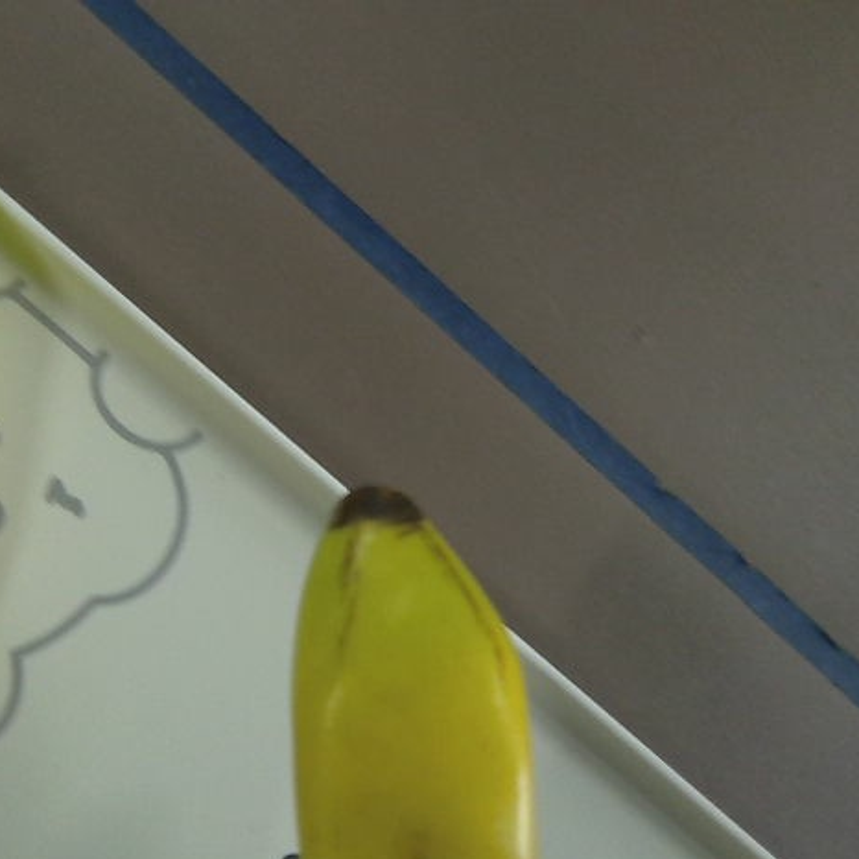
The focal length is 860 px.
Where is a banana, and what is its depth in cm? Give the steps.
Position in the image: (413, 791)
Opposite edges: (294, 690), (522, 683)
Apparent size = √((522 - 294)² + (690 - 683)²) = 228 px
Actual size ≈ 3.2 cm
Depth = focal length × actual size / apparent size = 860 × 3.2 / 228 = 12.1 cm
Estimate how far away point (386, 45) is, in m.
0.233
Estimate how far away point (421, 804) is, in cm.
11.1
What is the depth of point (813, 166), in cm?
25.2
